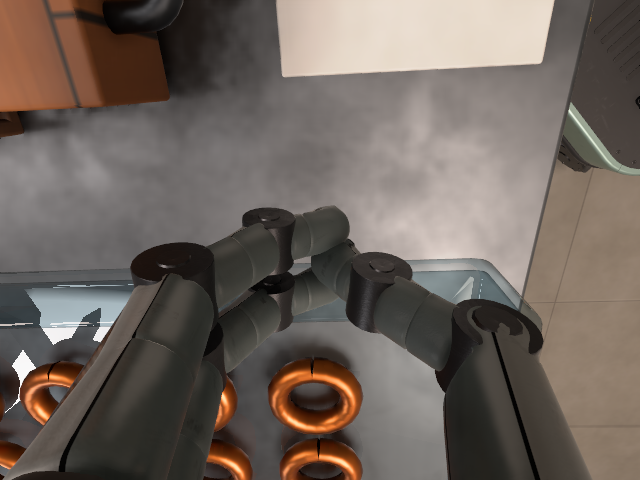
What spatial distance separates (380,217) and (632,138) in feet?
2.54

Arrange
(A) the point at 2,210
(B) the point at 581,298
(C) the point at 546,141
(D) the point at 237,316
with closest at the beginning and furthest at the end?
(D) the point at 237,316, (C) the point at 546,141, (A) the point at 2,210, (B) the point at 581,298

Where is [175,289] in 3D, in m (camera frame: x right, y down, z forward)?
(-0.028, 0.010, 0.067)

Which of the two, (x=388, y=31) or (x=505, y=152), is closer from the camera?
(x=388, y=31)

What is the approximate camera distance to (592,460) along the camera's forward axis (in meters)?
1.44

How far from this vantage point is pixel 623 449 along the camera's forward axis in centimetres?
140.7

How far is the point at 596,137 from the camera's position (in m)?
0.67

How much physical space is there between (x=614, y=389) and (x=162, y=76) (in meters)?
1.74

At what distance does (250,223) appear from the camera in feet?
0.32

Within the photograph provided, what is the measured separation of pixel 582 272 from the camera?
1.07m

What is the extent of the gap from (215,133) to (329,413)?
196mm

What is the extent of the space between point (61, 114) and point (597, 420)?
1864mm

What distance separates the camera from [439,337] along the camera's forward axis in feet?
0.27

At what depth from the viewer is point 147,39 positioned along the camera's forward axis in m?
0.14

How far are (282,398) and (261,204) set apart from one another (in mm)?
129

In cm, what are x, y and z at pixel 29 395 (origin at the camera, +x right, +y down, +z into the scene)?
(-19.6, 10.5, 23.0)

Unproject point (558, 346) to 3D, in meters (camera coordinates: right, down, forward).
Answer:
(0.840, 0.375, 1.197)

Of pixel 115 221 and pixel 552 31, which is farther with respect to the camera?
pixel 115 221

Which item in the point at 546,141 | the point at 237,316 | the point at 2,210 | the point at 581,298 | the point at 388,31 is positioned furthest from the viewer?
the point at 581,298

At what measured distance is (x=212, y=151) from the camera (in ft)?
0.59

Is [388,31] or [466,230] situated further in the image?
[466,230]

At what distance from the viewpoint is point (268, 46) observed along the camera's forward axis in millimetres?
158

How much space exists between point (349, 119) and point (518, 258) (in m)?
0.13
